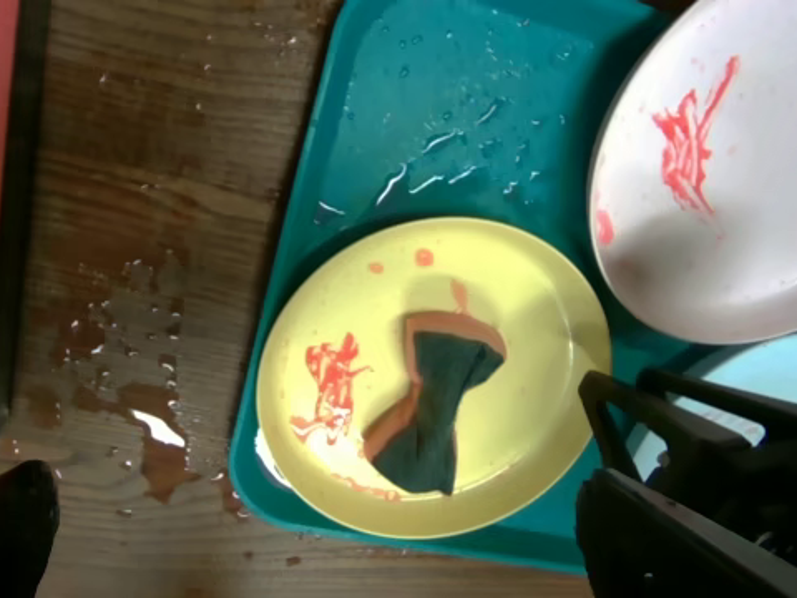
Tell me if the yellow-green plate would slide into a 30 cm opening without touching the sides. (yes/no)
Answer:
yes
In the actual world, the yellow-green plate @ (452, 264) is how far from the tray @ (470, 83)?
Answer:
8.7 cm
